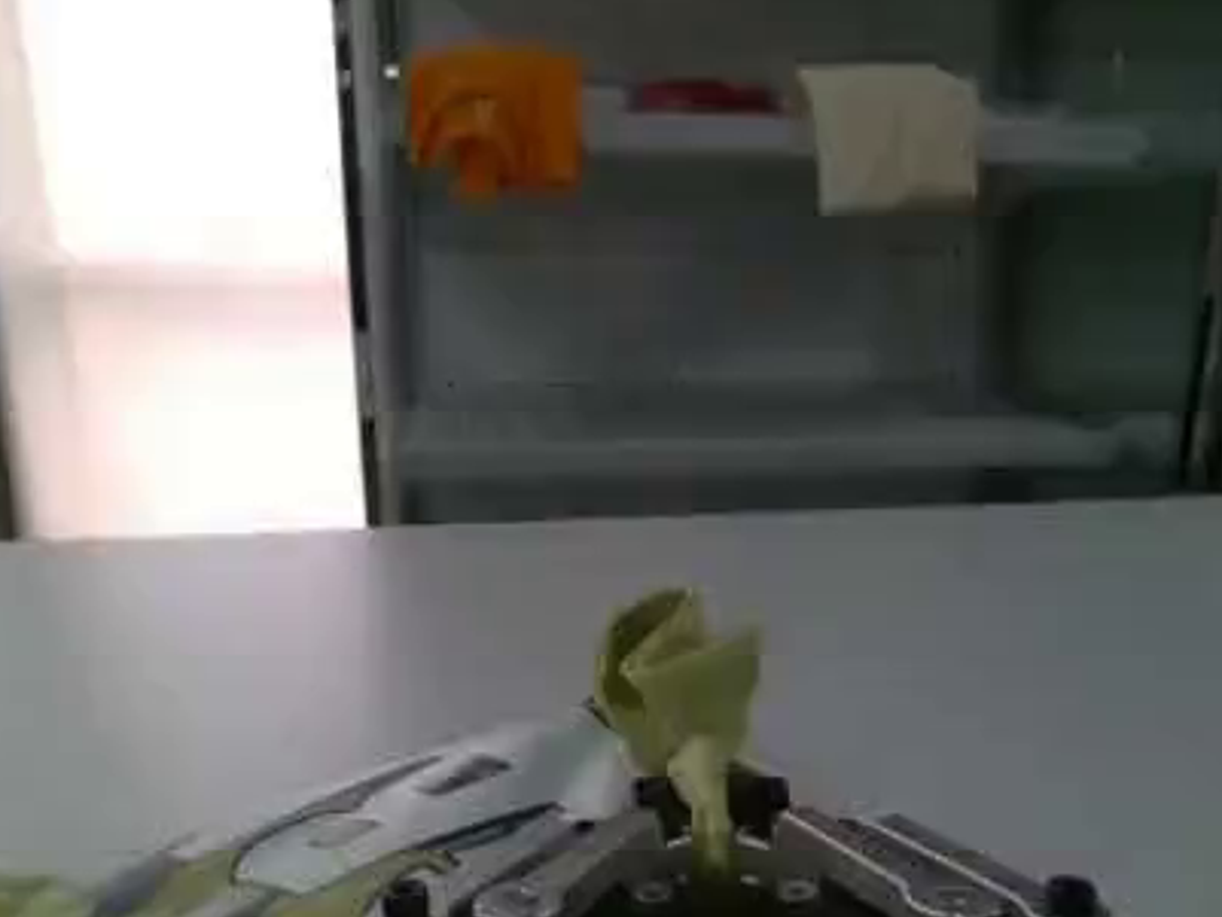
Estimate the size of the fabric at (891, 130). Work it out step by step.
Real size ≈ 15.4 cm
Endpoints: (891, 65), (891, 208)
Size in pixels = 208 - 65 = 143 px
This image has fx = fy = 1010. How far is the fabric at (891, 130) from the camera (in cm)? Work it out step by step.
Depth = focal length × real size / size in pixels = 1010 × 15.4 / 143 = 108.8 cm
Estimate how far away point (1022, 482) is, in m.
1.58
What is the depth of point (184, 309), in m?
1.60
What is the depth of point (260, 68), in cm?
151.9
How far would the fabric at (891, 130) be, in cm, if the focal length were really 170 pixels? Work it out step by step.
Depth = focal length × real size / size in pixels = 170 × 15.4 / 143 = 18.3 cm
